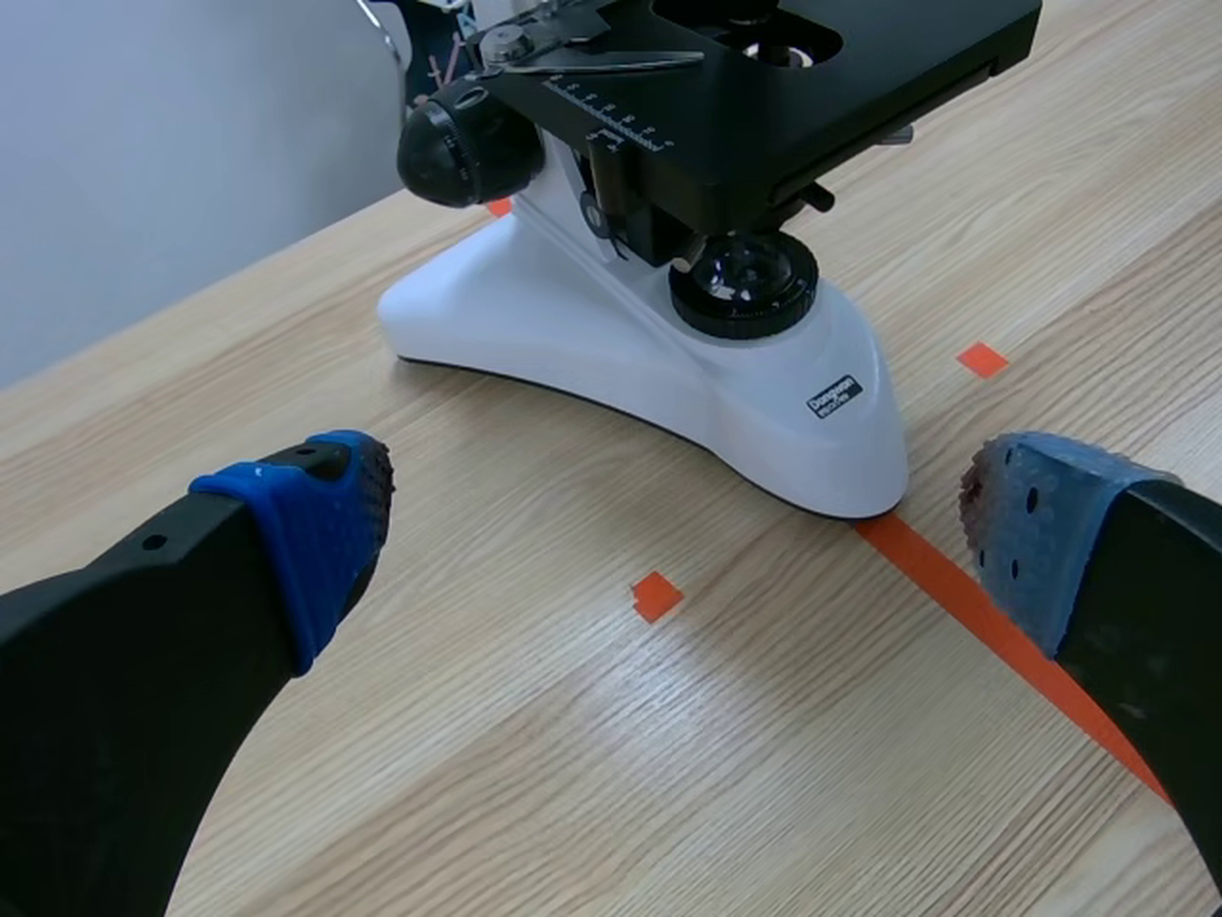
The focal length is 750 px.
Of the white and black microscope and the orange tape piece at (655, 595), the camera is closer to the white and black microscope.
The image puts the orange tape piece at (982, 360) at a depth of thirty-nine centimetres.
